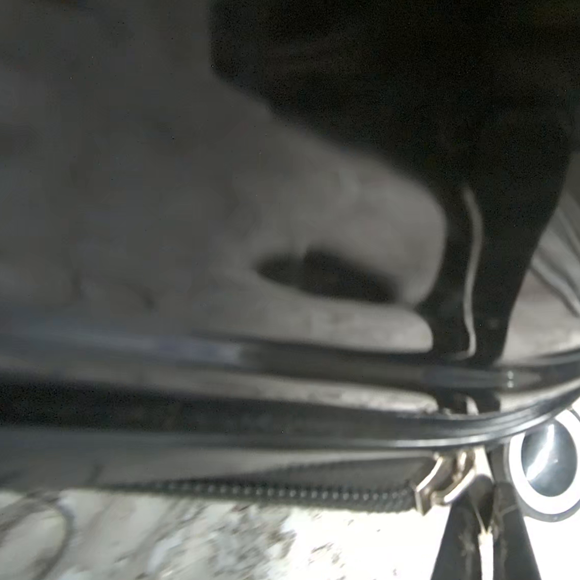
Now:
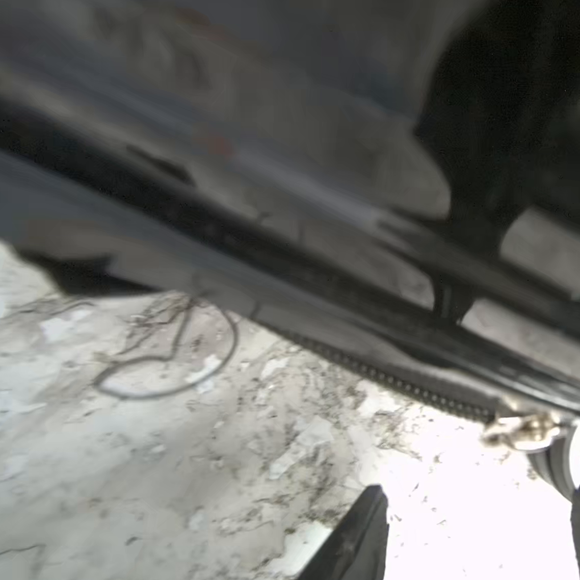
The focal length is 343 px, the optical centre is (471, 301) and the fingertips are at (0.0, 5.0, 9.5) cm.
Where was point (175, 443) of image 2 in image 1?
out of view
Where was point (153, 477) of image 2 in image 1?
out of view
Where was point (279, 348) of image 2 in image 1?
[168, 522]
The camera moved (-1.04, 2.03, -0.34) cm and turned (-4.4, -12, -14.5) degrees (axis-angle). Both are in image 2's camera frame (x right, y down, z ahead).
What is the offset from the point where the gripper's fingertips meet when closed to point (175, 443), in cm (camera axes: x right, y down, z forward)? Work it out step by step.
In image 1: out of view, so can't triangulate
Depth by eye ≈ 14.8 cm
Right of the camera ≈ -12.9 cm
Down from the camera ≈ 5.8 cm
From the fingertips = (right, down, depth) − fingertips = (-12.9, 5.8, 14.8) − (0.0, 5.0, 9.5) = (-12.9, 0.8, 5.3) cm
Between the fingers? no
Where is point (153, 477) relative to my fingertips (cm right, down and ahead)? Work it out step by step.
In image 1: out of view, so can't triangulate
Depth by eye ≈ 14.3 cm
Right of the camera ≈ -13.4 cm
Down from the camera ≈ 6.9 cm
From the fingertips = (right, down, depth) − fingertips = (-13.4, 6.9, 14.3) − (0.0, 5.0, 9.5) = (-13.4, 1.9, 4.8) cm
Between the fingers? no
